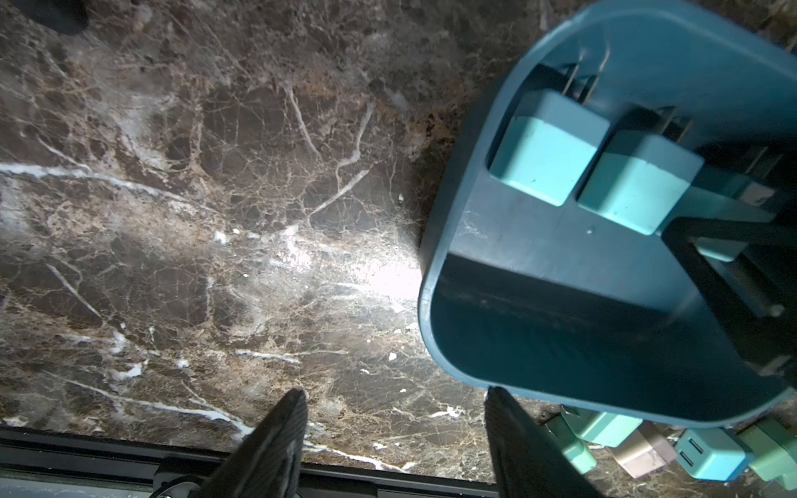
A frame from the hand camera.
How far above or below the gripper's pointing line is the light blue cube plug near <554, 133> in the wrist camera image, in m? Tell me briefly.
Around 0.071 meters up, I think.

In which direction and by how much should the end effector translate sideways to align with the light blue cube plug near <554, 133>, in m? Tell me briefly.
From here, 0.079 meters to the right.

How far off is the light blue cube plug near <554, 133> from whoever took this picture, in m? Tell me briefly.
That's 0.136 meters.

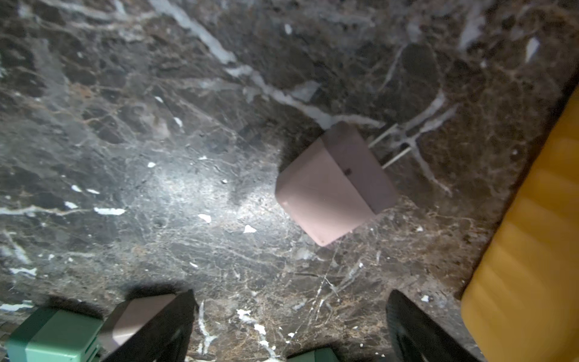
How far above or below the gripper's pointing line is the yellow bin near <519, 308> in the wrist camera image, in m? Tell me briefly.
Around 0.020 meters down, I think.

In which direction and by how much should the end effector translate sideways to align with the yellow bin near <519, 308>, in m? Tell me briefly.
From here, 0.129 meters to the right.

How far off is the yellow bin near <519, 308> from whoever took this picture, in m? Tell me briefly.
That's 0.112 meters.

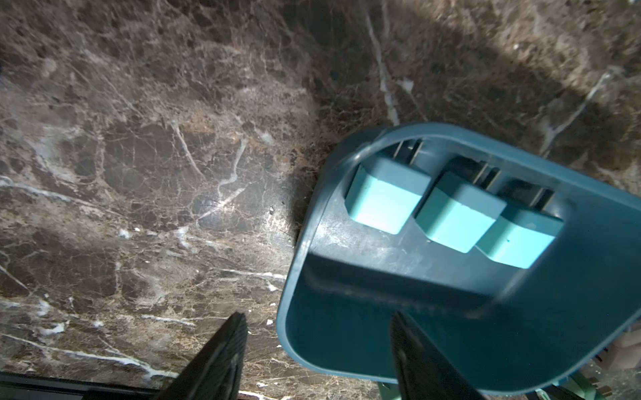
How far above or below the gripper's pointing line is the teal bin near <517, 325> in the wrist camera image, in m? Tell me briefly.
Around 0.106 meters down, I think.

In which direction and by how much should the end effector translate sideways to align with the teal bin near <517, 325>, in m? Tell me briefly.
From here, 0.185 meters to the right.

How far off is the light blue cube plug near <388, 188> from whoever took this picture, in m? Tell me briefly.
That's 0.141 meters.

